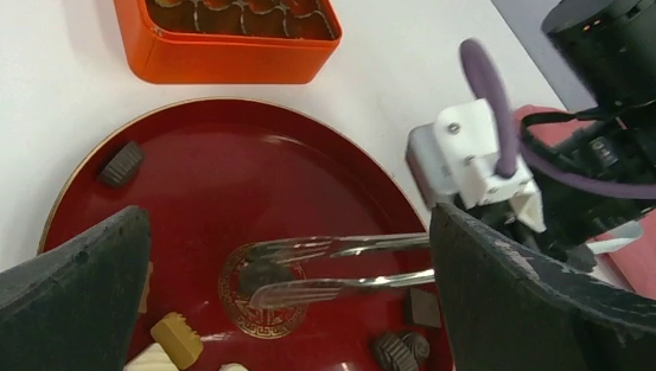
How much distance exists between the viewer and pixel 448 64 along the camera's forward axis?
0.634 metres

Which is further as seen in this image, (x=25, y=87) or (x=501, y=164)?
(x=25, y=87)

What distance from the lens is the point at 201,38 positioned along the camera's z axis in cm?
38.1

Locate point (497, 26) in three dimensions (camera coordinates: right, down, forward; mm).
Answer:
(244, -231, 743)

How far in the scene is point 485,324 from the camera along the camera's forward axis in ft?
0.360

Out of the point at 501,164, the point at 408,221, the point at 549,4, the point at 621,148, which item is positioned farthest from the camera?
the point at 549,4

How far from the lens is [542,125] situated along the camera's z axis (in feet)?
1.923

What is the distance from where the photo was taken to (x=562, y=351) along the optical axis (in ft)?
0.260

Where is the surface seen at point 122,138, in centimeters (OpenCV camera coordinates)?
(-14.3, -3.3, 34.7)

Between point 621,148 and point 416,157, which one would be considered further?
point 621,148

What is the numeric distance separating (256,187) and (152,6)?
0.538 feet

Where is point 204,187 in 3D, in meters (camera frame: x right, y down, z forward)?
(-0.093, 0.002, 0.382)

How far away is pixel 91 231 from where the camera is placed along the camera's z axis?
11.7 centimetres

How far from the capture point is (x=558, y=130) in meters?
0.589

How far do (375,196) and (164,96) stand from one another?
200 millimetres

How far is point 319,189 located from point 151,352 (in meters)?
0.194

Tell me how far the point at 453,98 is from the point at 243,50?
0.288m

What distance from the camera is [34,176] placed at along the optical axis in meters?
0.326

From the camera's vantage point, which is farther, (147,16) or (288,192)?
(288,192)

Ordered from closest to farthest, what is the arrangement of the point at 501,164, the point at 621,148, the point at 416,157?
the point at 501,164 < the point at 416,157 < the point at 621,148

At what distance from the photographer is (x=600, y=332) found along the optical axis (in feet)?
0.229

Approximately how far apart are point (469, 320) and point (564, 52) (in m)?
0.199

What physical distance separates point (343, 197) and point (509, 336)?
34.8cm
